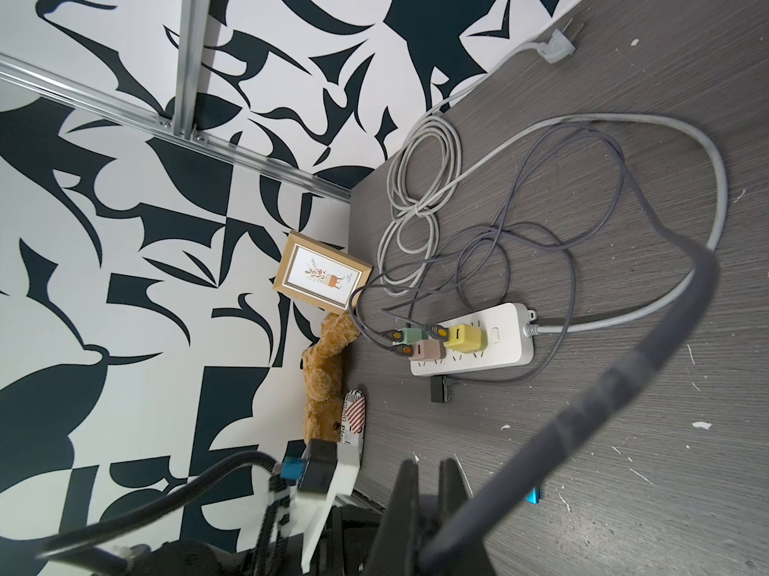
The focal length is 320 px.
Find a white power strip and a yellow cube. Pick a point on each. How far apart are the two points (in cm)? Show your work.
White power strip: at (501, 320), depth ≈ 42.7 cm
Yellow cube: at (465, 337), depth ≈ 41.2 cm
Difference across the image ≈ 5.2 cm
Depth difference = 42.7 - 41.2 = 1.5 cm
Straight-line distance = √(difference across the image² + depth difference²) = √(5.2² + 1.5²) = 5.4 cm
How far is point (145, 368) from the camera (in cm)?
63.2
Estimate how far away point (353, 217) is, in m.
0.903
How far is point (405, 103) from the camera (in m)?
0.635
